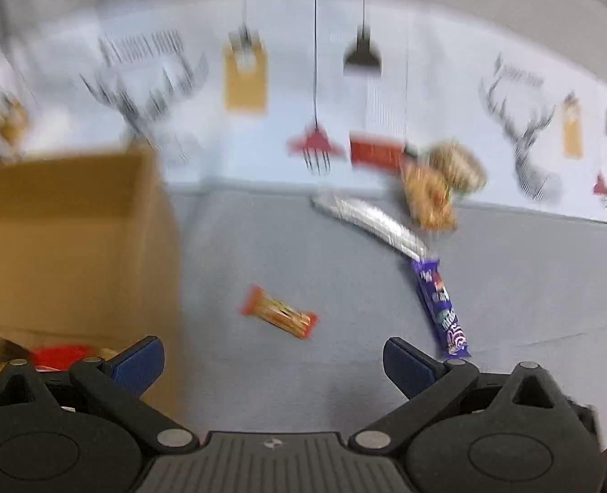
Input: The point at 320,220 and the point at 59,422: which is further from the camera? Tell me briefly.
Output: The point at 320,220 lies farther out.
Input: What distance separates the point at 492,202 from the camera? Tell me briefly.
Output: About 433 millimeters.
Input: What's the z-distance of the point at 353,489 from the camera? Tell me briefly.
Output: The camera is 45 millimeters from the point at 353,489.
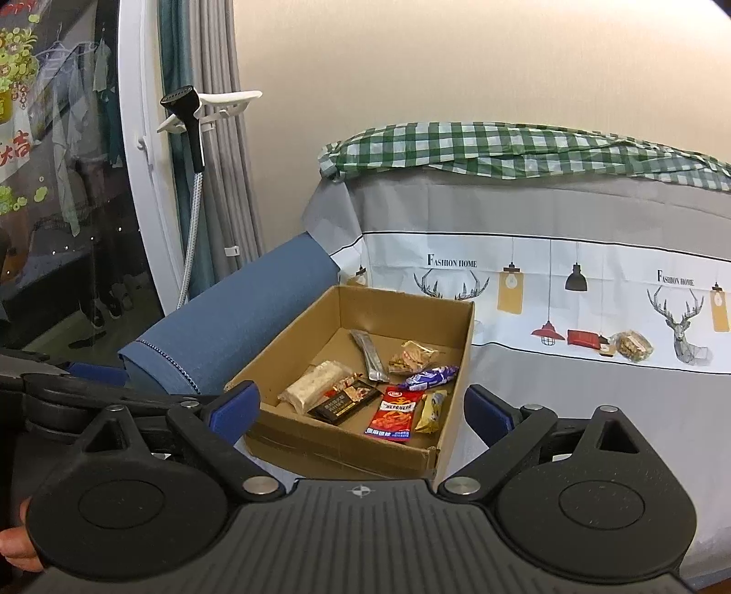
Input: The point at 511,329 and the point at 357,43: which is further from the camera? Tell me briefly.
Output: The point at 357,43 lies farther out.
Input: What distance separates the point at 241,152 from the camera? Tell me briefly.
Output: About 1097 millimeters.
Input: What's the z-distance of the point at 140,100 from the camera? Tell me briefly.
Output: The camera is 855 millimeters from the point at 140,100.
